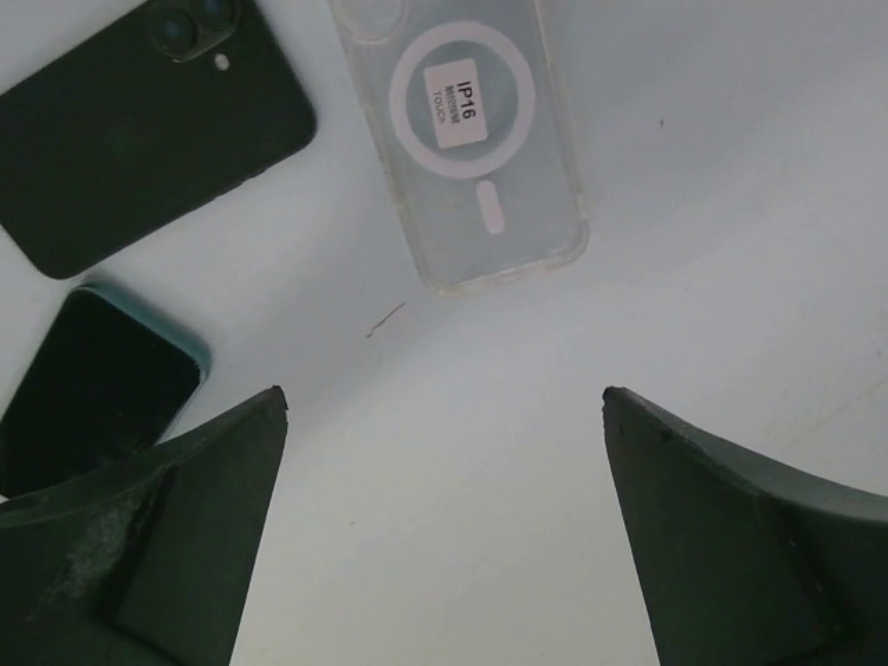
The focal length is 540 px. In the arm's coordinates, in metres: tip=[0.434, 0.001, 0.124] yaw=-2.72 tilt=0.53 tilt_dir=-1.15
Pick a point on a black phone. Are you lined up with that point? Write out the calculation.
Black phone: at (153, 132)
Going straight down, the gripper lands at: (445, 295)
Offset right in the image: about -0.118 m
Offset up in the image: about 0.072 m
Image right, in the arm's axes = (cos(yaw), sin(yaw)) = (cos(-2.72), sin(-2.72)) = (-0.912, -0.409)
Image up, in the arm's axes = (-sin(yaw), cos(yaw)) = (0.409, -0.912)
Move = offset right * image right + offset up * image up = -0.118 * (-0.912, -0.409) + 0.072 * (0.409, -0.912) = (0.137, -0.017) m
Goal = tip + move = (0.434, 0.001) + (0.137, -0.017) = (0.571, -0.016) m
Distance to move = sqrt(0.137^2 + (-0.017)^2) = 0.138 m
Lined up (within 0.02 m)? 0.138 >= 0.02, so no
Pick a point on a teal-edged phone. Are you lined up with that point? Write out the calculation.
Teal-edged phone: at (104, 394)
Going straight down, the gripper lands at: (445, 295)
Offset right in the image: about -0.169 m
Offset up in the image: about -0.048 m
Image right, in the arm's axes = (cos(yaw), sin(yaw)) = (cos(-2.72), sin(-2.72)) = (-0.912, -0.409)
Image up, in the arm's axes = (-sin(yaw), cos(yaw)) = (0.409, -0.912)
Move = offset right * image right + offset up * image up = -0.169 * (-0.912, -0.409) + (-0.048) * (0.409, -0.912) = (0.134, 0.113) m
Goal = tip + move = (0.434, 0.001) + (0.134, 0.113) = (0.568, 0.114) m
Distance to move = sqrt(0.134^2 + 0.113^2) = 0.175 m
Lined up (within 0.02 m)? 0.175 >= 0.02, so no
